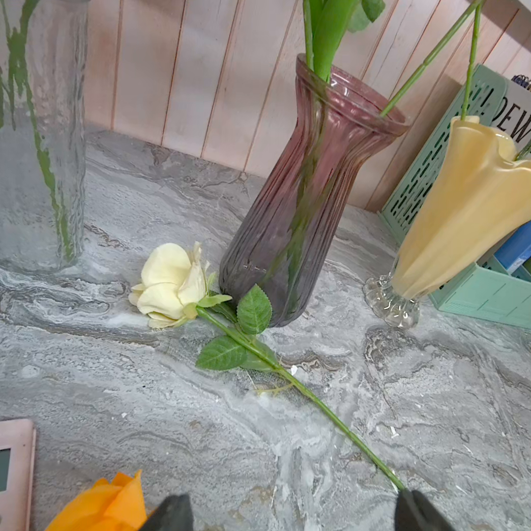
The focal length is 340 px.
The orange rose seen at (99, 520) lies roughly 12 cm from the fingertips.
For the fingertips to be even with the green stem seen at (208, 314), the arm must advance 22 cm.
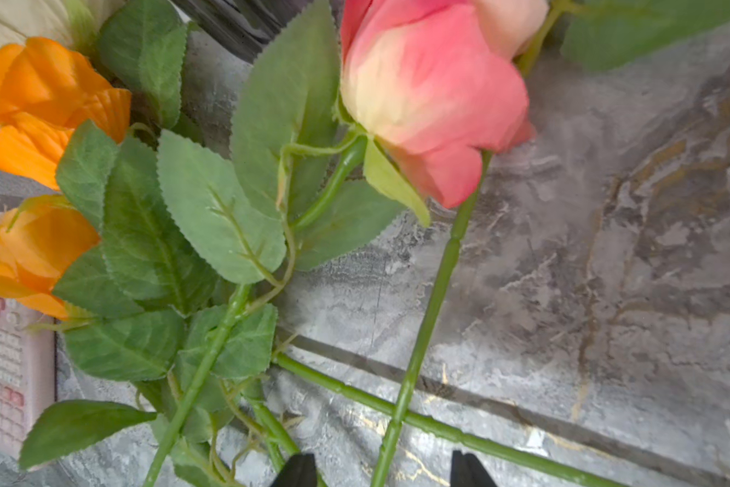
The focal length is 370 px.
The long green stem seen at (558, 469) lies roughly 8 cm from the fingertips.
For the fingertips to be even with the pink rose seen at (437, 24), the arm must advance 4 cm.
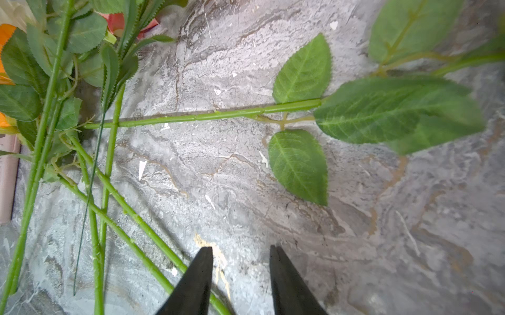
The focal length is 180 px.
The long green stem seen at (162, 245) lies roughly 9 cm from the fingertips.
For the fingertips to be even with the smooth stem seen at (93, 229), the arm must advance 6 cm.
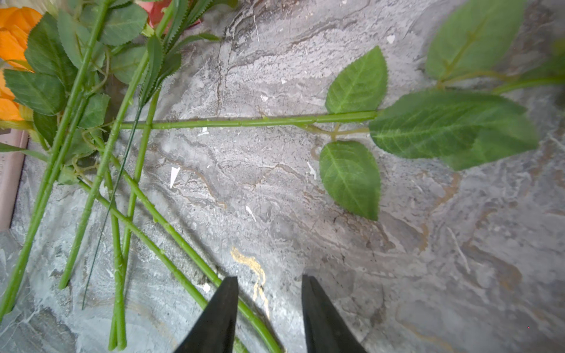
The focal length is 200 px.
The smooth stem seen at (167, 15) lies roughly 19 cm from the fingertips.
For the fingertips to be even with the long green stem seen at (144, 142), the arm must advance 11 cm.
